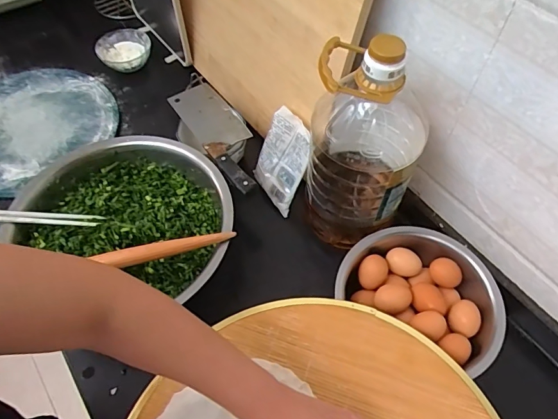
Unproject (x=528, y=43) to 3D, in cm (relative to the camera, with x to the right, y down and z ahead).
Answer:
(26.6, -17.7, 43.5)

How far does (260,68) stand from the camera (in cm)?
80.3

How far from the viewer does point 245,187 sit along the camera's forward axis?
0.667 metres

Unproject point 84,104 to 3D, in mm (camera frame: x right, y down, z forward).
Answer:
(-415, -223, 889)

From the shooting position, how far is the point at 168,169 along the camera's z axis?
2.435ft

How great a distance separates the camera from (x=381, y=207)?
23.85 inches

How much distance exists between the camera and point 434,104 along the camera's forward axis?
1.897 ft

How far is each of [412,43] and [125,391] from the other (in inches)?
24.96

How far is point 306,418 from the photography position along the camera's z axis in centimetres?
40.2

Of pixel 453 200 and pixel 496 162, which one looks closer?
pixel 496 162

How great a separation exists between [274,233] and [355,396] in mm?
361

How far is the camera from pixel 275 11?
26.94 inches

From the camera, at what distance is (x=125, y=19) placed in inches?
41.38

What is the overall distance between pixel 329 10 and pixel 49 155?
0.587 m

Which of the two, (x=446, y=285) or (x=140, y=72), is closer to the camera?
(x=446, y=285)

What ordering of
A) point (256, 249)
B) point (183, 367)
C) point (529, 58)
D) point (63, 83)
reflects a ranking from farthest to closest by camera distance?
point (63, 83) → point (256, 249) → point (529, 58) → point (183, 367)

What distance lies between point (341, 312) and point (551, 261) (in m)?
0.295

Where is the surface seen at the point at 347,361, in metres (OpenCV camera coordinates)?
(0.085, 0.189, 0.510)

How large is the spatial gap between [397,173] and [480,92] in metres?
0.142

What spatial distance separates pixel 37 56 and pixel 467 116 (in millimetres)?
1052

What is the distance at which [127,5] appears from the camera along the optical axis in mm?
1075

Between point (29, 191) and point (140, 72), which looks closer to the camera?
point (29, 191)

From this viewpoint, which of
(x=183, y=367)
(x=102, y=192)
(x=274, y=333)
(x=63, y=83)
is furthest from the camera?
(x=63, y=83)
